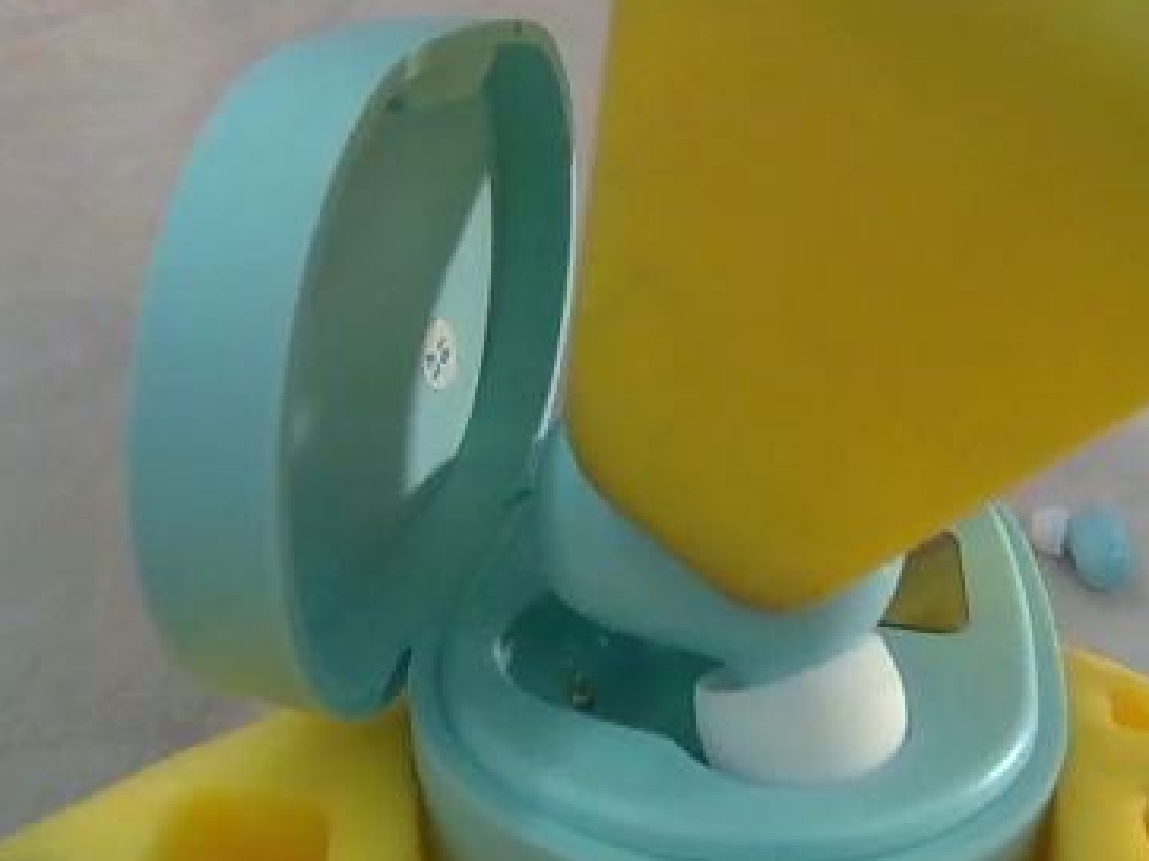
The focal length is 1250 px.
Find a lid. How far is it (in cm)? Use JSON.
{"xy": [352, 314], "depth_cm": 8.4}
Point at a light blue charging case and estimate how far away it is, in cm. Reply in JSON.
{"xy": [352, 473], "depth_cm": 8.4}
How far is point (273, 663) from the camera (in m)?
0.06
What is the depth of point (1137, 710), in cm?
7.6
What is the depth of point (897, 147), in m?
0.04
